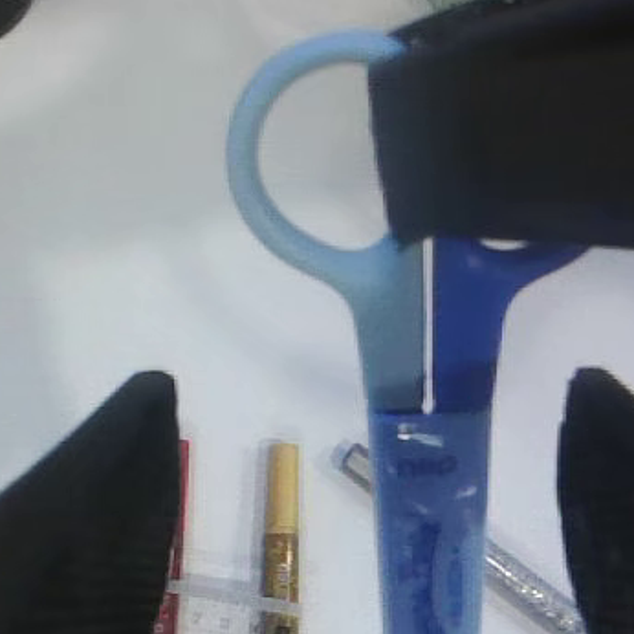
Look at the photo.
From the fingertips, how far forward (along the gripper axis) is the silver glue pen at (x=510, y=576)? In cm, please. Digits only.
17.2
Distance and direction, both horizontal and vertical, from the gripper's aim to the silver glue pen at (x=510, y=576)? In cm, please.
right: 5.7; down: 18.9
